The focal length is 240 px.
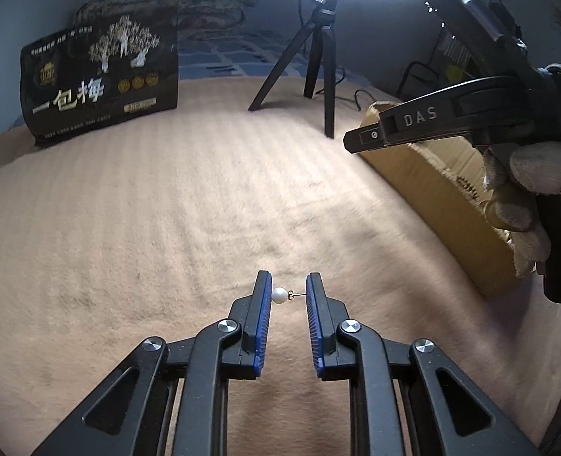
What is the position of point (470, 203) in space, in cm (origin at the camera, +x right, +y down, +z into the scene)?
(16.3, -1.9, 16.2)

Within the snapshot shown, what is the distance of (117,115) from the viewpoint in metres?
0.240

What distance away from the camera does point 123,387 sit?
50 mm

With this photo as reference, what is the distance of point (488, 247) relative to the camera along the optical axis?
158mm

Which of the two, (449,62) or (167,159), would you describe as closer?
(167,159)

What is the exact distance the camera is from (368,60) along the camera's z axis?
4.691 ft

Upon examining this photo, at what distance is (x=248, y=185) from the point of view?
0.700ft

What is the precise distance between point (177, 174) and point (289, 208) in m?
0.108

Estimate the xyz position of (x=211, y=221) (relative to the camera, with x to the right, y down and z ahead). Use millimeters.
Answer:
(-53, -5, 182)

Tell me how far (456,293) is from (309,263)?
142 millimetres

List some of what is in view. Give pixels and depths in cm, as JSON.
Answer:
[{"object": "black printed bag", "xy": [100, 82], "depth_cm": 19.8}, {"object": "pearl earring", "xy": [279, 295], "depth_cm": 12.0}, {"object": "tan striped blanket", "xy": [167, 213], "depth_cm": 17.9}]

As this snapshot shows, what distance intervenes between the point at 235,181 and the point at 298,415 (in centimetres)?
18.9

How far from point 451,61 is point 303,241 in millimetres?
2092

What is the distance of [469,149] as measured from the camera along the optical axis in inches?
10.46

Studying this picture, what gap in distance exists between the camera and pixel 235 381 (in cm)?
11.6

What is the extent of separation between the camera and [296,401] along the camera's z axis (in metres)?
0.113

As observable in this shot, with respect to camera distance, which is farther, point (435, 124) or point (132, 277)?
point (132, 277)

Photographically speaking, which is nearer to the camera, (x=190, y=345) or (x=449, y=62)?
(x=190, y=345)
